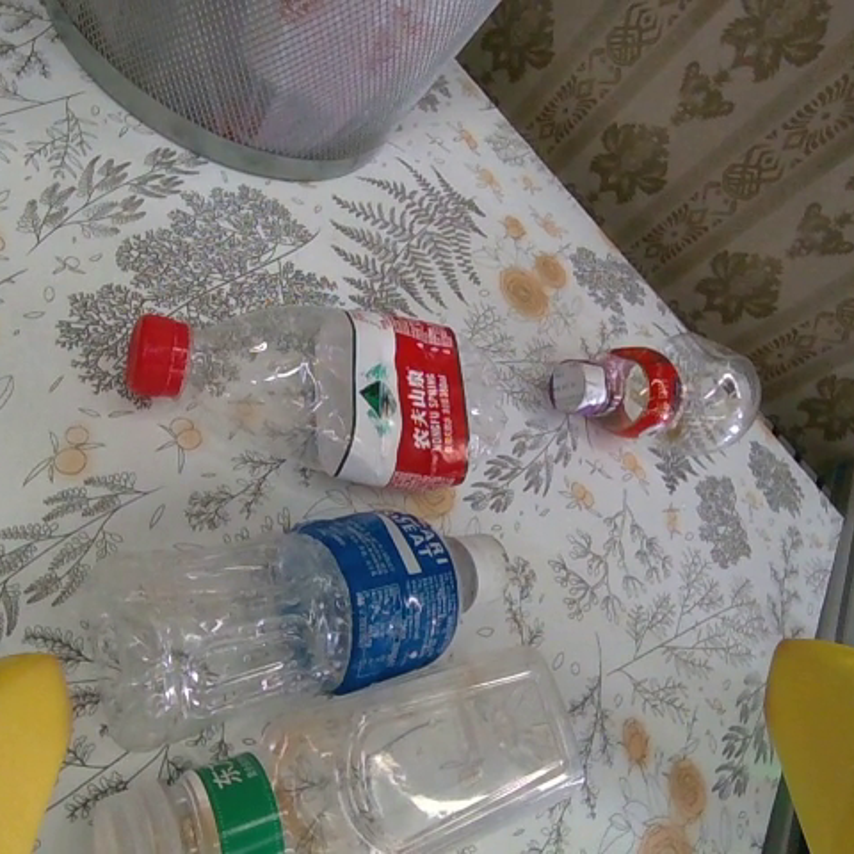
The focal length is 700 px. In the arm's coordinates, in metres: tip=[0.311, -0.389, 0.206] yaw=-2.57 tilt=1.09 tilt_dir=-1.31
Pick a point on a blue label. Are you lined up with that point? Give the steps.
Blue label: pixel (395, 561)
Going straight down, the gripper lands at: (153, 776)
Error right in the picture ~ 0.065 m
Error up in the picture ~ 0.069 m
Picture right, in the arm's axes = (cos(yaw), sin(yaw)) = (cos(-2.57), sin(-2.57)) = (-0.841, -0.541)
Picture up, in the arm's axes = (-sin(yaw), cos(yaw)) = (0.541, -0.841)
Move = error right * picture right + error up * picture up = 0.065 * (-0.841, -0.541) + 0.069 * (0.541, -0.841) = (-0.017, -0.093) m
Goal = tip + move = (0.311, -0.389) + (-0.017, -0.093) = (0.294, -0.482) m
Distance to move = sqrt((-0.017)**2 + (-0.093)**2) = 0.095 m
Lined up (within 0.02 m)? 0.095 >= 0.02, so no
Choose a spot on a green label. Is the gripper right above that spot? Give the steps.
Green label: pixel (244, 808)
Going straight down, the gripper lands at: (153, 776)
Error right in the picture ~ 0.025 m
Error up in the picture ~ -0.009 m
Picture right, in the arm's axes = (cos(yaw), sin(yaw)) = (cos(-2.57), sin(-2.57)) = (-0.841, -0.541)
Picture up, in the arm's axes = (-sin(yaw), cos(yaw)) = (0.541, -0.841)
Move = error right * picture right + error up * picture up = 0.025 * (-0.841, -0.541) + (-0.009) * (0.541, -0.841) = (-0.026, -0.006) m
Goal = tip + move = (0.311, -0.389) + (-0.026, -0.006) = (0.285, -0.395) m
Distance to move = sqrt((-0.026)**2 + (-0.006)**2) = 0.027 m
Lined up (within 0.02 m)? 0.027 >= 0.02, so no
